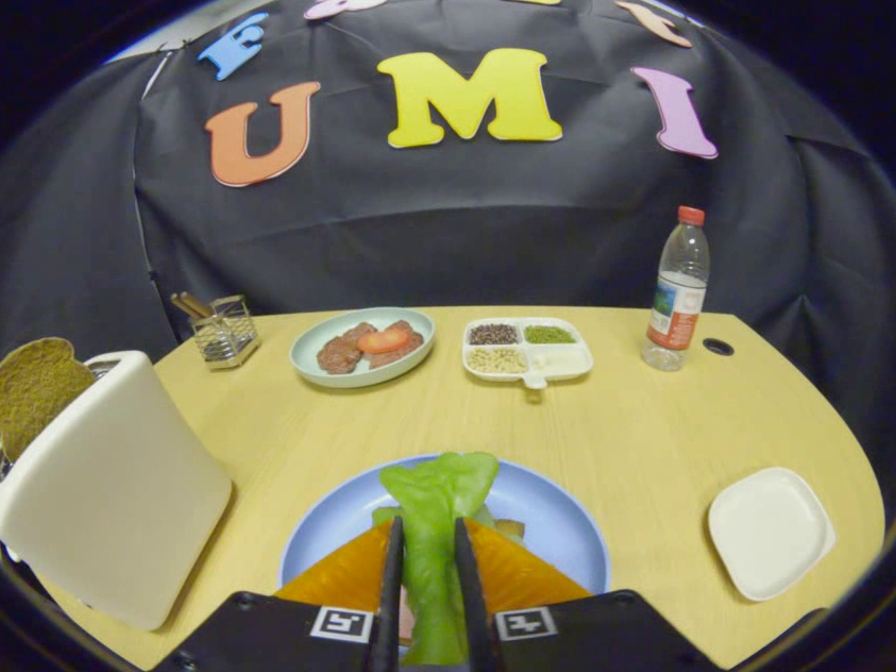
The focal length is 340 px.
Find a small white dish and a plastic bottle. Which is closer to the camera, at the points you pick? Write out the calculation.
Small white dish: pixel (382, 315), depth ≈ 54.6 cm
Plastic bottle: pixel (683, 265), depth ≈ 29.5 cm
Comparison: 29.5 < 54.6
Answer: plastic bottle
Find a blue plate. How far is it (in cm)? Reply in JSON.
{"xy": [528, 499], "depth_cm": 21.7}
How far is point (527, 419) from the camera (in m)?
0.33
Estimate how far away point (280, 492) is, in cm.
24.7
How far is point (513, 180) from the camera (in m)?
0.57
